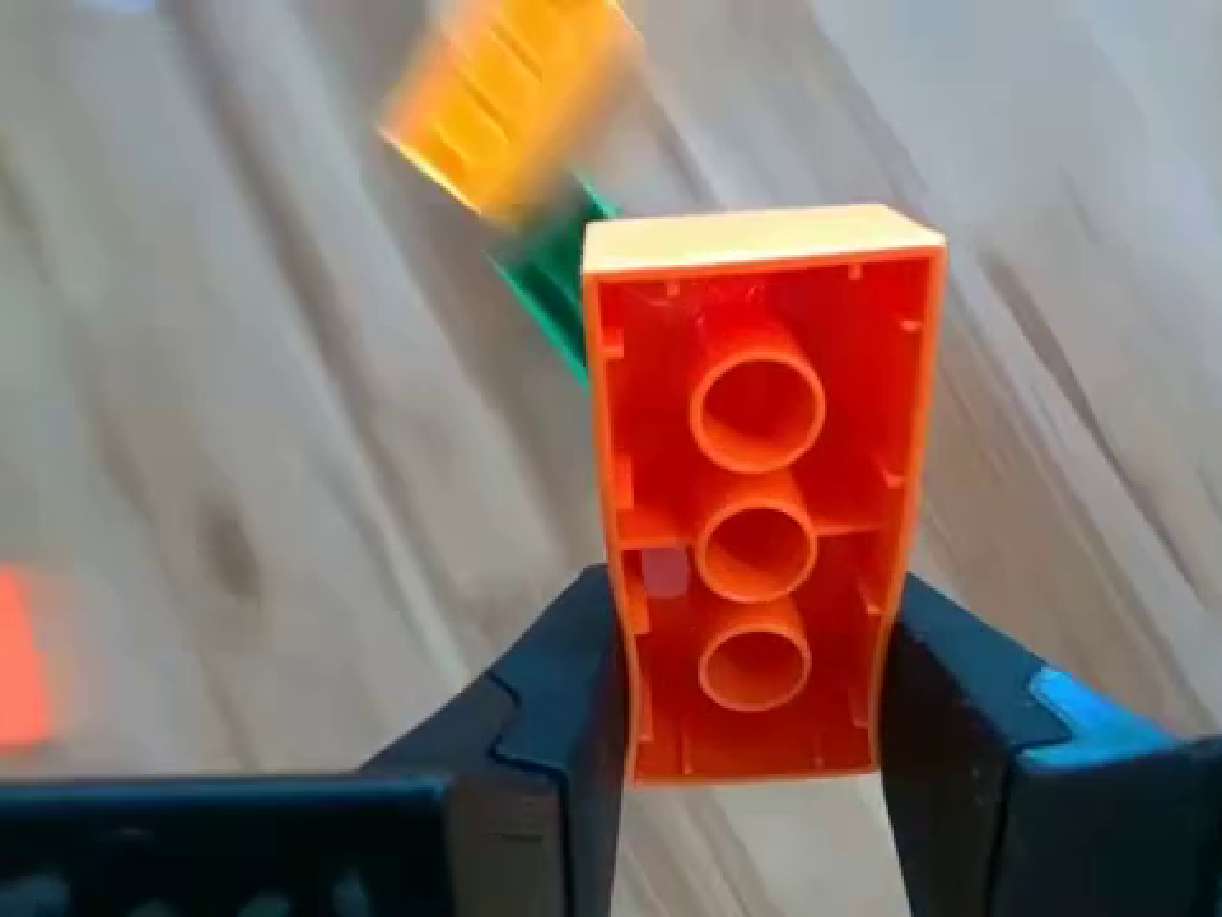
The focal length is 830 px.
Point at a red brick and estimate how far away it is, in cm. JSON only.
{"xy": [765, 492], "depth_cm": 8.4}
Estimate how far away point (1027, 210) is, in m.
0.190
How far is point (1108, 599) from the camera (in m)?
0.184
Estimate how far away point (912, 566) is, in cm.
19.9
